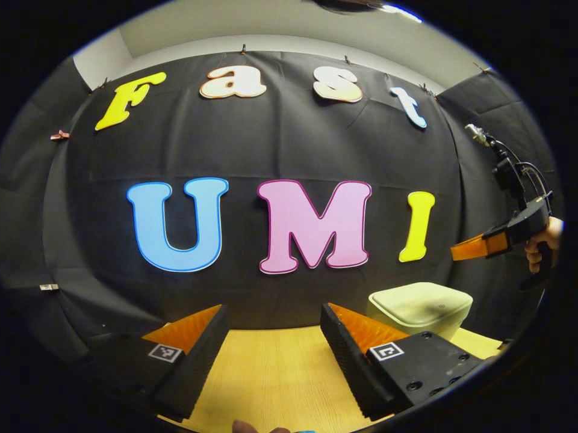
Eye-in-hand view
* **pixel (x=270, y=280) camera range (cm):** 55.8
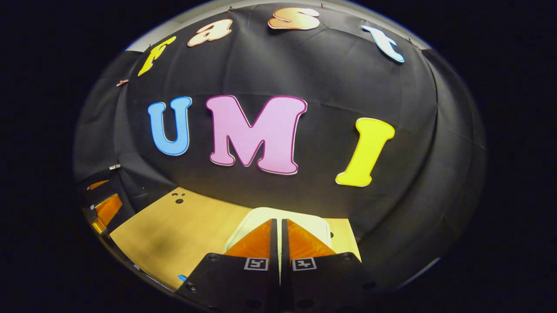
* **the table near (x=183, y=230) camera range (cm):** 45.5
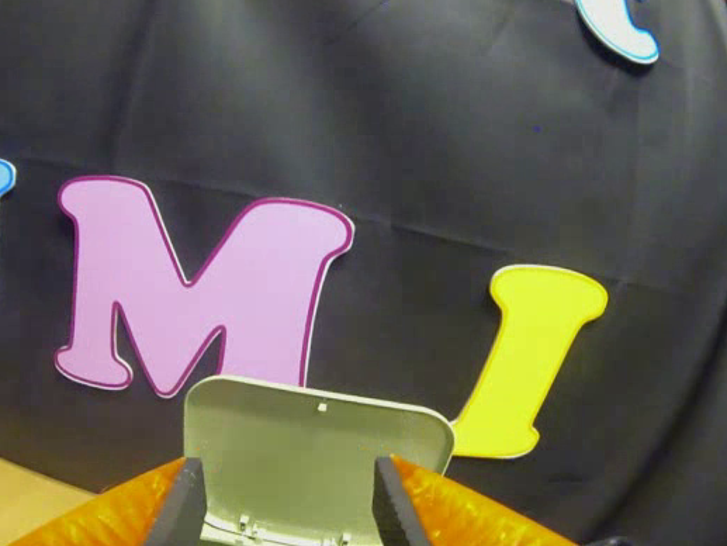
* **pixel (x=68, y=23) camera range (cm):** 40.1
